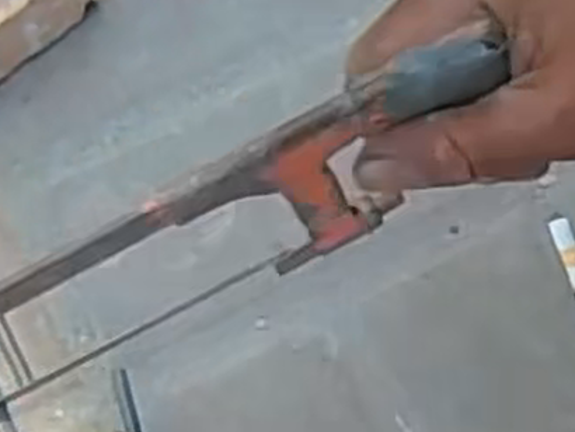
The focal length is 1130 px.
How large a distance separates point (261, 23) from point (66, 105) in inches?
3.91

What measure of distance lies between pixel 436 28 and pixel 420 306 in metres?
0.209

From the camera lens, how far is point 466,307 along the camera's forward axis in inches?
19.83

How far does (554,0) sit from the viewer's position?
0.312m

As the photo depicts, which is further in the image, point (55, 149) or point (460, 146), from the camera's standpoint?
point (55, 149)

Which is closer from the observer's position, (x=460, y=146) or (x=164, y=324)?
(x=460, y=146)

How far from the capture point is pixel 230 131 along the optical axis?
517mm

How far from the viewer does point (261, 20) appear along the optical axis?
0.533m

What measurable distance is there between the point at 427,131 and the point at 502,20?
0.039 meters

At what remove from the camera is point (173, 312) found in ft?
1.638

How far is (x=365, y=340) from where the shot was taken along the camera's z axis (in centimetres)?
49.9

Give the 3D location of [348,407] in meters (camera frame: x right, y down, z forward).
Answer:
(0.027, 0.083, 0.493)

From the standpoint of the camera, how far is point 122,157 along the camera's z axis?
1.687 feet

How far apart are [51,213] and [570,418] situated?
0.245 meters

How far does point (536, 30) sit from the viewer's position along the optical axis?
31.2cm

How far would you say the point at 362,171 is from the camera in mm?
336

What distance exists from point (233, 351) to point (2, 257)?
0.110 metres

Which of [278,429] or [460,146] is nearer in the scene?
[460,146]

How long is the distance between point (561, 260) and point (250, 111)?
0.513ft

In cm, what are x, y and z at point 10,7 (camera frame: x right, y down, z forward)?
(-12.0, -9.0, 48.5)

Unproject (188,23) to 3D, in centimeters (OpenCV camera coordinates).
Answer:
(-4.7, -9.1, 53.2)
